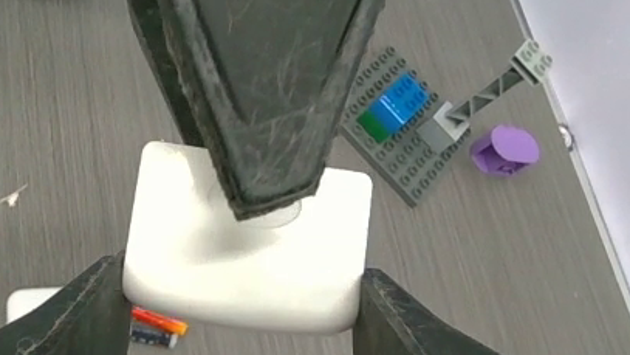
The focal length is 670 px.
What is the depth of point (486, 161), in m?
0.678
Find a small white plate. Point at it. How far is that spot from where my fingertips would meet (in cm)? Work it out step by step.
Where the fingertips would meet: pixel (240, 276), depth ≈ 14.9 cm
Small white plate: pixel (245, 247), depth ≈ 13.5 cm
Forward = object depth − fingertip depth = 13.5 − 14.9 = -1.4 cm
Right of the fingertips ≈ 0.1 cm
Down from the fingertips ≈ -0.8 cm
Distance = √(forward² + right² + down²) = √((-1.4)² + 0.1² + (-0.8)²) = 1.6 cm
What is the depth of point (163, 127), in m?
0.539
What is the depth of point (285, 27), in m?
0.112
